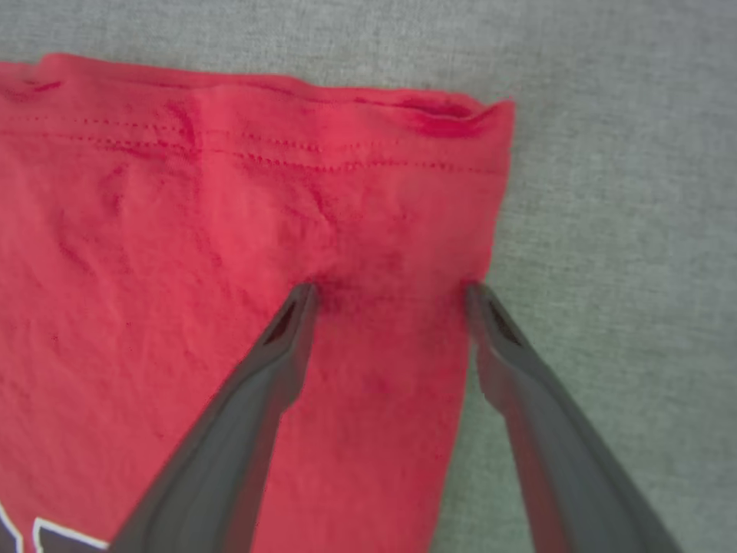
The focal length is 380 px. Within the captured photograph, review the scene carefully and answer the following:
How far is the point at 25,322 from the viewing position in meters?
0.13

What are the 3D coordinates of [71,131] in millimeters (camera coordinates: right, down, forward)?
(-97, -47, 122)

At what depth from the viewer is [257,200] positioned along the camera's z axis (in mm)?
111

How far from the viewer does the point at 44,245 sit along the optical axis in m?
0.12

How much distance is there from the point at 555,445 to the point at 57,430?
0.15m

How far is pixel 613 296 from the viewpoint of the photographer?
0.342 feet

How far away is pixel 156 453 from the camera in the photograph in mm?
126

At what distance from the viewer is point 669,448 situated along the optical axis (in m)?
0.11

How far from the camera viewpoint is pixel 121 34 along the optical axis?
0.12 m

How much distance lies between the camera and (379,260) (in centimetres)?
11.3

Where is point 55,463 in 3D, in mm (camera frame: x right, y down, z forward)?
(-109, 65, 129)

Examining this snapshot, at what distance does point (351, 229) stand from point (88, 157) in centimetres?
9.0

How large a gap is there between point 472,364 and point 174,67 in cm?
13.2

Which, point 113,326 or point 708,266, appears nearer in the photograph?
point 708,266

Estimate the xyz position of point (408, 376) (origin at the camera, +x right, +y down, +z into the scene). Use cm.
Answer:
(1.2, 3.0, 11.3)

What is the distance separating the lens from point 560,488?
58mm

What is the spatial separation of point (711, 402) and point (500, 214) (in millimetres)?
86

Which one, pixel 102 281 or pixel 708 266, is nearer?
pixel 708 266

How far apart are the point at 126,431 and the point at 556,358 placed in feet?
0.46

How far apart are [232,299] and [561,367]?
0.10 m
